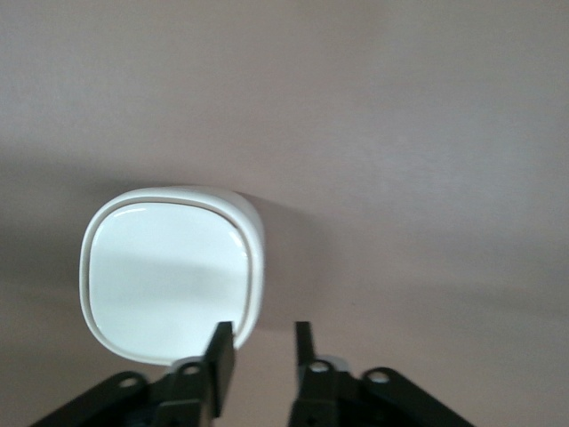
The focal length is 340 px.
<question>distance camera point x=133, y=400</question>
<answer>9.8 cm</answer>
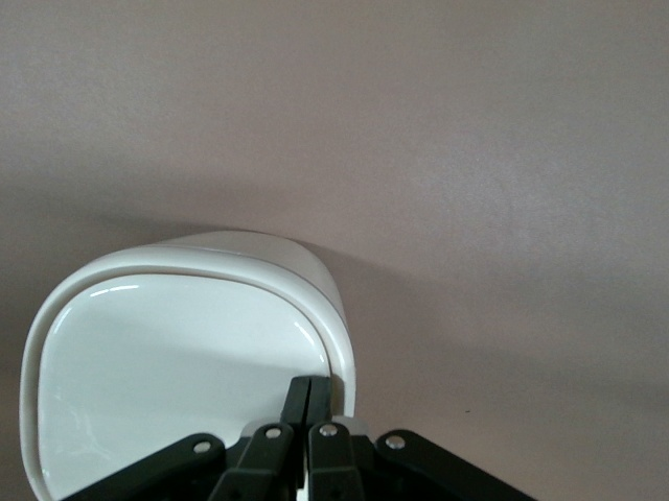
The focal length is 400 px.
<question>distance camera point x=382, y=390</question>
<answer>29.7 cm</answer>
